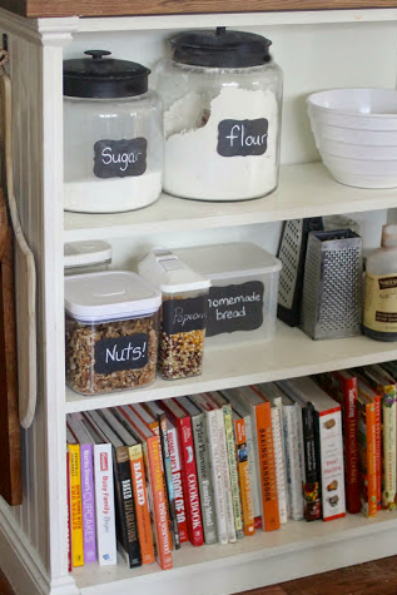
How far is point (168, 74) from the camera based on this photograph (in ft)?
5.66

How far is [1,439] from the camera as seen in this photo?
1.77 m

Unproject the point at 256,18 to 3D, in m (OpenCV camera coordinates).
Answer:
(0.08, -0.40, 1.55)

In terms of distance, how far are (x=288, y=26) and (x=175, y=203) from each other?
43 centimetres

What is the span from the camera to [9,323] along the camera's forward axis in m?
1.65

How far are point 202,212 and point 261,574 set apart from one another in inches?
27.0

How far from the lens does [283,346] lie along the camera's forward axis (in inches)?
75.5

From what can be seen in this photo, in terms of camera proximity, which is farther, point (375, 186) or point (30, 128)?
point (375, 186)

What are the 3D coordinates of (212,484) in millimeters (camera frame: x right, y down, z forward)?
(24, 319, 1865)

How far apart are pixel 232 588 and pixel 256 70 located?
0.90 metres

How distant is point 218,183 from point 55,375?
0.39 meters

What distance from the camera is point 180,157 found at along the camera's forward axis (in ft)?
5.58

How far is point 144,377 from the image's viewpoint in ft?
5.64

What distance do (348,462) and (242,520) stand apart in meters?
0.23

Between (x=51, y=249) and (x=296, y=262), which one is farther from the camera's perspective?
(x=296, y=262)

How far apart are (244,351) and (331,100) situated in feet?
1.56

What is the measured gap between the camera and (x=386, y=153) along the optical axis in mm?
1754

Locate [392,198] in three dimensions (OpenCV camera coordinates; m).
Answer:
(0.32, -0.16, 1.78)

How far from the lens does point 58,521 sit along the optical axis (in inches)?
66.5

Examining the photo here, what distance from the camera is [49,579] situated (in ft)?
5.66
